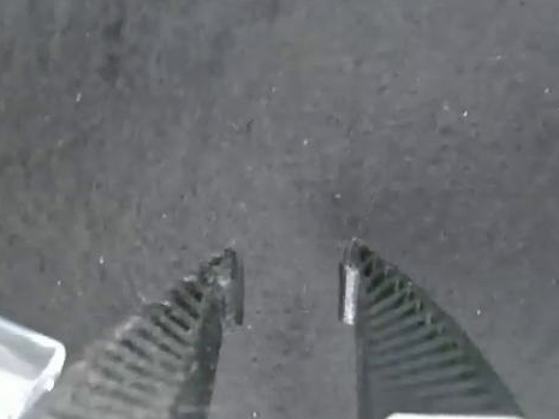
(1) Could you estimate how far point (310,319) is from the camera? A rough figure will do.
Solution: About 6 in.
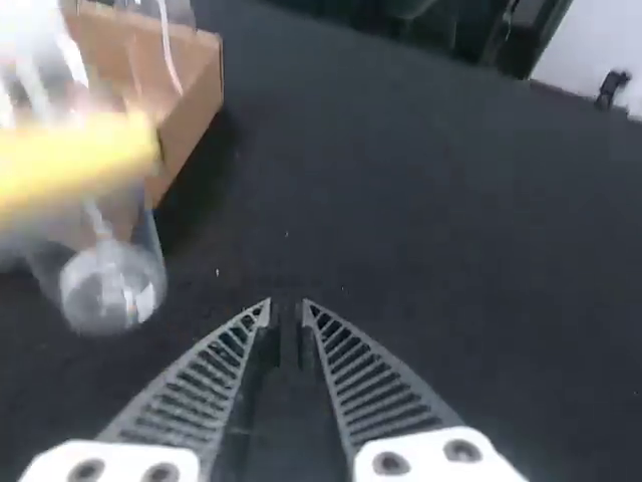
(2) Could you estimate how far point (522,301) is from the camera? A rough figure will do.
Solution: About 10 in.
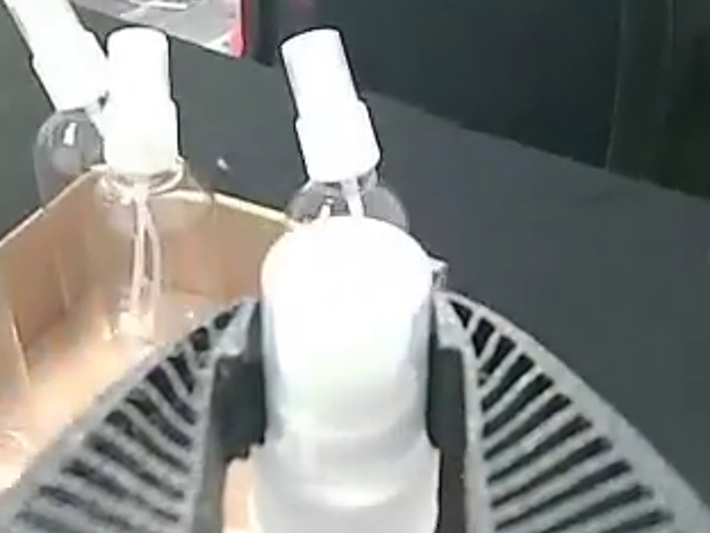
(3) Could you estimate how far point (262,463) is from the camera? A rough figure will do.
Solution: About 5 in.
